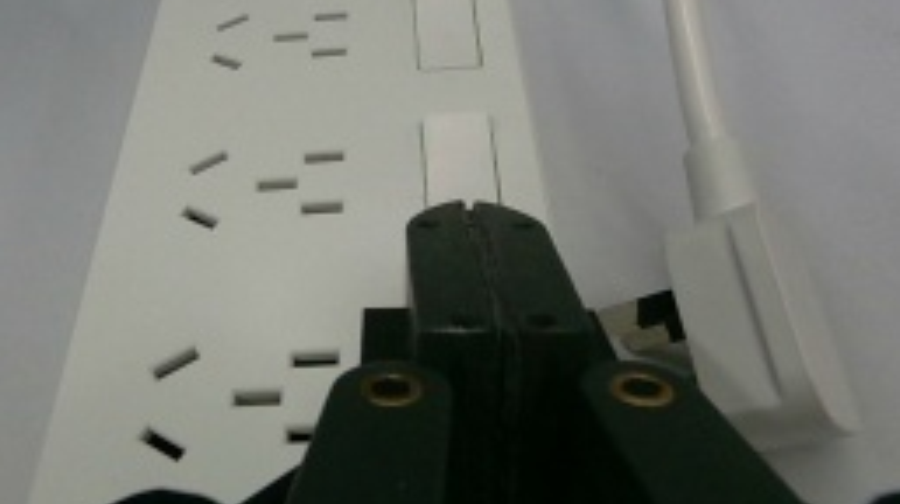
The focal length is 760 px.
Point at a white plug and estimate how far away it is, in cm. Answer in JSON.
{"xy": [765, 362], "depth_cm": 10.9}
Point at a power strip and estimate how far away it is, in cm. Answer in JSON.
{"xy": [327, 117], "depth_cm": 15.6}
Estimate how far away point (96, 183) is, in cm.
18.3
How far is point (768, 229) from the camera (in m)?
0.117
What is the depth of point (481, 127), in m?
0.148
